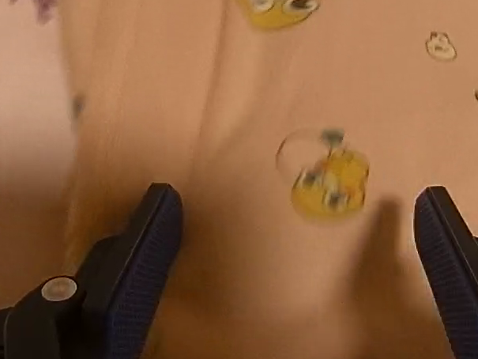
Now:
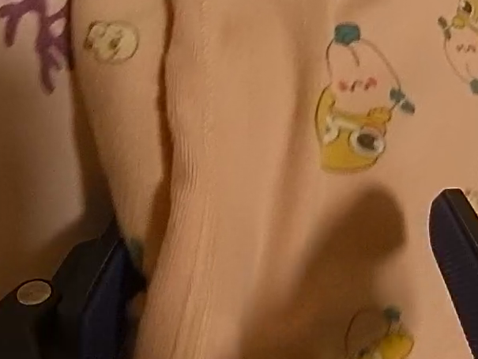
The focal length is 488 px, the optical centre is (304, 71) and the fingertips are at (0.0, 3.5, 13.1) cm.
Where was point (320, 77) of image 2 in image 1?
out of view
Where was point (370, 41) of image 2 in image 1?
out of view
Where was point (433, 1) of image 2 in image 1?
out of view
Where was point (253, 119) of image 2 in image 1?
[187, 2]
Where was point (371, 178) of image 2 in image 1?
[304, 29]
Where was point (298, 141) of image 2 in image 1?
[226, 13]
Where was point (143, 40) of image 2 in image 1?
out of view
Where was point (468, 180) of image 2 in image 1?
[439, 26]
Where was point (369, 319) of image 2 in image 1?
[303, 143]
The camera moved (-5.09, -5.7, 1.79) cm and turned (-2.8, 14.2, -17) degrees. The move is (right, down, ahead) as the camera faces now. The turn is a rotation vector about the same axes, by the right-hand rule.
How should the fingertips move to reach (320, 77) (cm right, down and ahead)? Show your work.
Match in image 1: out of view, so can't triangulate
Depth by eye: about 13.9 cm
Right of the camera = (x - centre x) * depth / focal length = (320 - 304) * 13.9 / 488 = 0.5 cm
Down from the camera = (y - centre y) * depth / focal length = (77 - 71) * 13.9 / 488 = 0.2 cm
From the fingertips = (right, down, depth) - fingertips = (0.5, 0.2, 13.9) - (0.0, 3.5, 13.1) = (0.5, -3.3, 0.8) cm
If I closed now, would that point be between the fingertips? no
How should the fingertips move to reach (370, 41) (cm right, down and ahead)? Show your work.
Match in image 1: out of view, so can't triangulate
Depth by eye: about 15.6 cm
Right of the camera = (x - centre x) * depth / focal length = (370 - 304) * 15.6 / 488 = 2.1 cm
Down from the camera = (y - centre y) * depth / focal length = (41 - 71) * 15.6 / 488 = -1.0 cm
From the fingertips = (right, down, depth) - fingertips = (2.1, -1.0, 15.6) - (0.0, 3.5, 13.1) = (2.1, -4.5, 2.5) cm
If I closed now, would that point be between the fingertips? no
